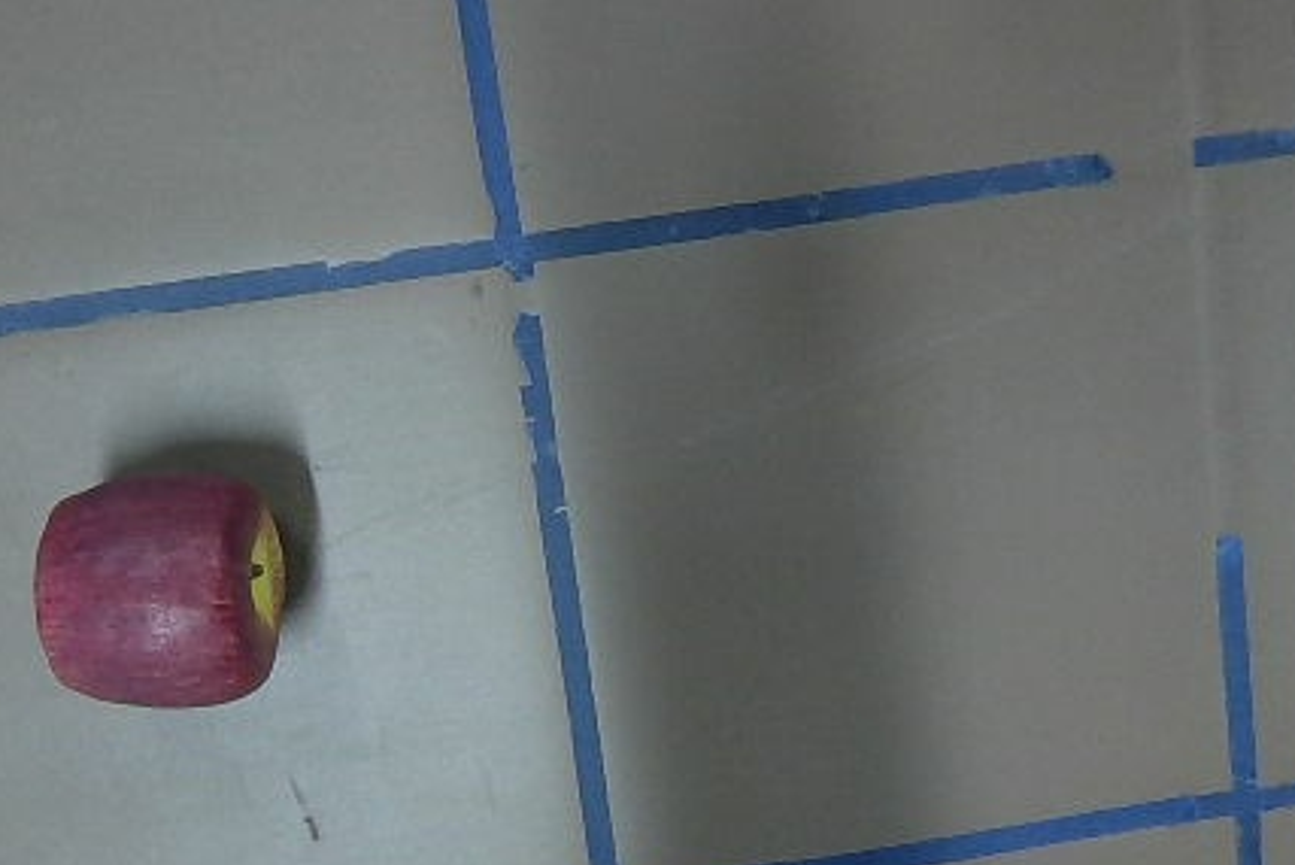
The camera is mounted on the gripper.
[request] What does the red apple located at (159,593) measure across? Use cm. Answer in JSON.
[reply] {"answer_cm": 7.7}
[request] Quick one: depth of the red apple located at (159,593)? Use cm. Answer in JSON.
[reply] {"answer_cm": 42.3}
